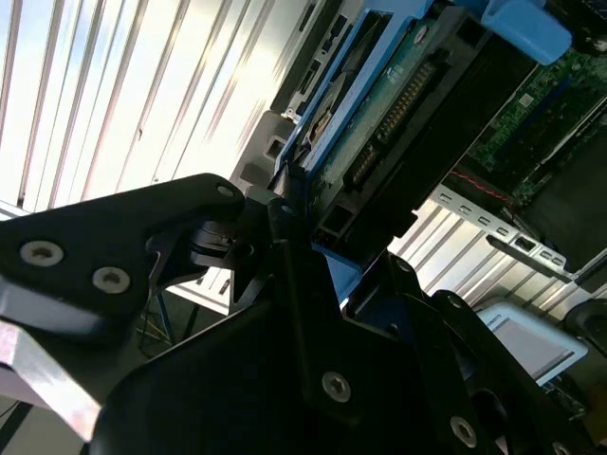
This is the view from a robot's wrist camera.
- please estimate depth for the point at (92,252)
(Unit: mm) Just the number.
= 74
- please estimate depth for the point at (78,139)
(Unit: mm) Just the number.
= 485
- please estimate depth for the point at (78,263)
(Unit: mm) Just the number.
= 70
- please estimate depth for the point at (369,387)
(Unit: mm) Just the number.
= 76
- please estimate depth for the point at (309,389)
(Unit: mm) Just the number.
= 65
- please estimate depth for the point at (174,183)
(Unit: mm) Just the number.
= 106
